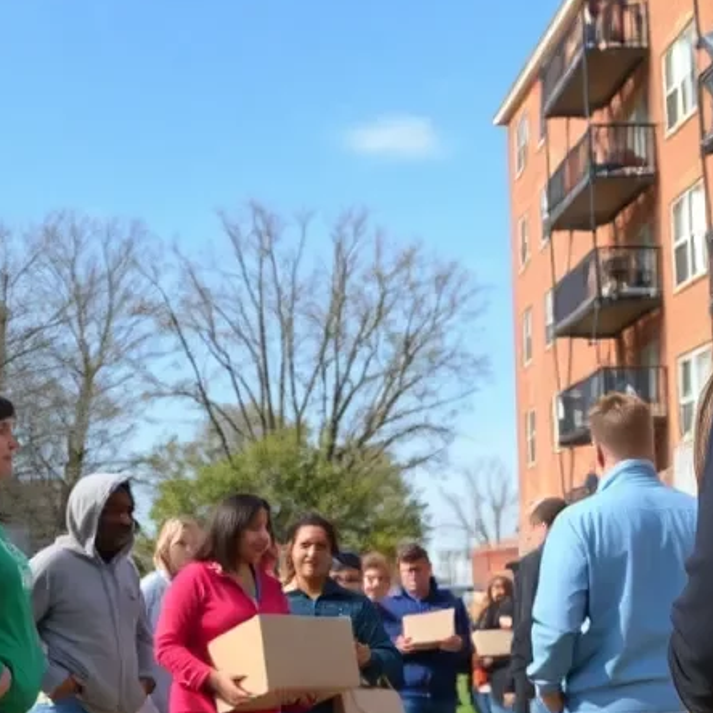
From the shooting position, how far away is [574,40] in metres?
31.6

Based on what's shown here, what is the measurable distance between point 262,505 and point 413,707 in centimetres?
459

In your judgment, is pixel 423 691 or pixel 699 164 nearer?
pixel 423 691

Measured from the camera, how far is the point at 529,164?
41352mm

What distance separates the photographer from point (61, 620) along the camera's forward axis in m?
6.25

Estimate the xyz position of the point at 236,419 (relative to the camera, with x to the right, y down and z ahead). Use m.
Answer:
(-3.78, 2.02, 46.86)

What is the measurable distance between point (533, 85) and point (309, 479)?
14224mm

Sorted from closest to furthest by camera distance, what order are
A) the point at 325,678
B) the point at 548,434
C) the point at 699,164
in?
the point at 325,678 < the point at 699,164 < the point at 548,434

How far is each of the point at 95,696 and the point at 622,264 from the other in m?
25.7

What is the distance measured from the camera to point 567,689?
564 centimetres

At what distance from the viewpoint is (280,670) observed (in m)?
6.33

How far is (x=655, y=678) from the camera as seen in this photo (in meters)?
5.37

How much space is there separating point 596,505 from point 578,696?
732 millimetres

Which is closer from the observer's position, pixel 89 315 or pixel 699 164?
pixel 699 164

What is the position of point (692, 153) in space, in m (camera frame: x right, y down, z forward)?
(6.46, -3.90, 27.92)

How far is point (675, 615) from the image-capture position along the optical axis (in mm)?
2008

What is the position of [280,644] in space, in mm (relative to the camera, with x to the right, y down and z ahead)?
(-329, 1252, 6386)

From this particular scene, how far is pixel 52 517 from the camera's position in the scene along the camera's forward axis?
3809 centimetres

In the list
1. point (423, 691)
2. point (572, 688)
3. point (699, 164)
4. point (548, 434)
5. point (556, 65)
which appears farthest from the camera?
point (548, 434)

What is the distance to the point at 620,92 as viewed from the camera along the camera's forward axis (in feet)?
106

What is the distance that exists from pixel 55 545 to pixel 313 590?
5.73 feet

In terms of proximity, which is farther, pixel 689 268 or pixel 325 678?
pixel 689 268

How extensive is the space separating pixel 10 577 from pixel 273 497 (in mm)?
26975
